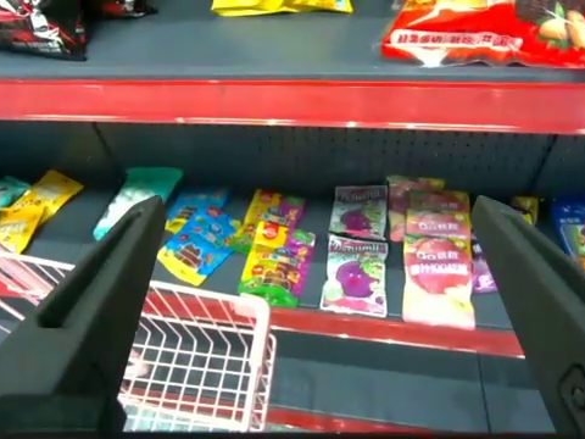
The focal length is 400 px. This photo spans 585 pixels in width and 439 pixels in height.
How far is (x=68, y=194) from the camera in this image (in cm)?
93.3

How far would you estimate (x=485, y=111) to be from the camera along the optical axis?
13.29 inches

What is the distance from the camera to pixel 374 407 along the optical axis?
0.925 m

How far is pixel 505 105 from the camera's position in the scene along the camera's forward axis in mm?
333

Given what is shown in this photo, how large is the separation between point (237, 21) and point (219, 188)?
44.3cm

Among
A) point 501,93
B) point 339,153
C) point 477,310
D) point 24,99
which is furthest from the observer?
point 339,153

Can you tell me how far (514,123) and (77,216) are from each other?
0.893 metres

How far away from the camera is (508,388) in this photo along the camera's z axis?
36.33 inches

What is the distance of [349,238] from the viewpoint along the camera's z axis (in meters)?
0.742

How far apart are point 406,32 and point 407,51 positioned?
1.6 cm

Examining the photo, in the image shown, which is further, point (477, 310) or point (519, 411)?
point (519, 411)

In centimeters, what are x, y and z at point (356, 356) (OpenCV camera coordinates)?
(16.4, 34.8, 99.7)

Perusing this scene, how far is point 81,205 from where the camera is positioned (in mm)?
925

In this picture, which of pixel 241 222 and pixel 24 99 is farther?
pixel 241 222

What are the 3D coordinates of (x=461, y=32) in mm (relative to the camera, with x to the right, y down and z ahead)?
(144, -160, 339)

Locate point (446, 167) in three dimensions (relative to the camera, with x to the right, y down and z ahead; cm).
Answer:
(30.3, -10.1, 77.7)

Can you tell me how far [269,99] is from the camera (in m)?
0.367

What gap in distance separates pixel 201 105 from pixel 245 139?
436 millimetres

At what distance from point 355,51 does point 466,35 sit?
100 millimetres

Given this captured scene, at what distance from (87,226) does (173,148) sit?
0.266 metres

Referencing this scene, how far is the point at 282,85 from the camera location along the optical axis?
36.0 centimetres

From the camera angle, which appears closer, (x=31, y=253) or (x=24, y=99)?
(x=24, y=99)

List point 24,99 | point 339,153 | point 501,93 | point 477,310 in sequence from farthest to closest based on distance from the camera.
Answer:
point 339,153 > point 477,310 > point 24,99 > point 501,93
